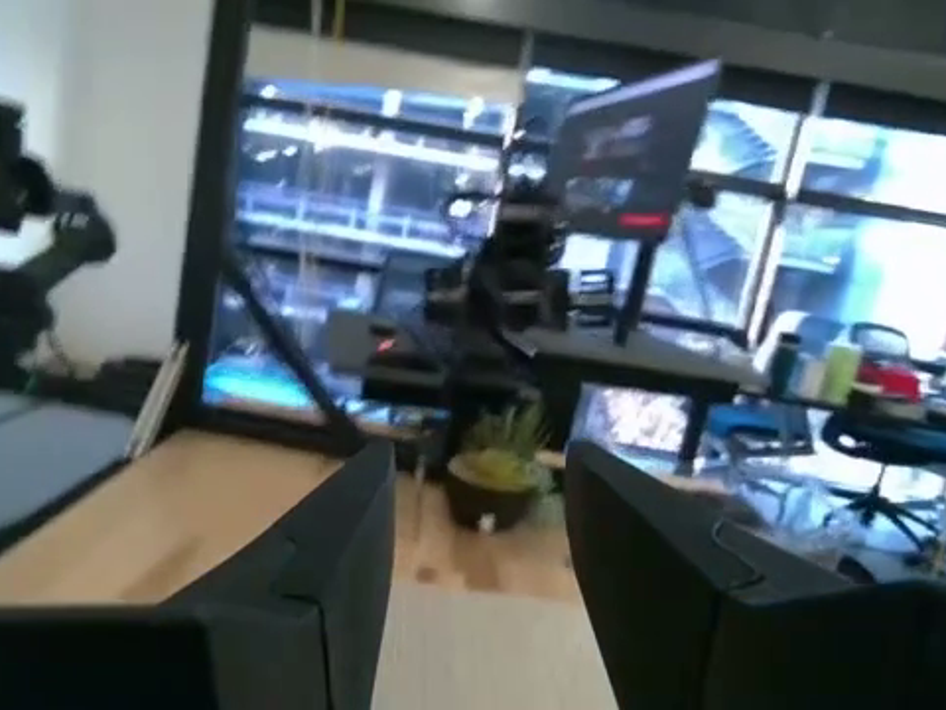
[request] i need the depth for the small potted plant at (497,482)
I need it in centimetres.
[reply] Around 64.8 centimetres.
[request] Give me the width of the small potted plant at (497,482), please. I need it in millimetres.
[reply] 102 millimetres, roughly.
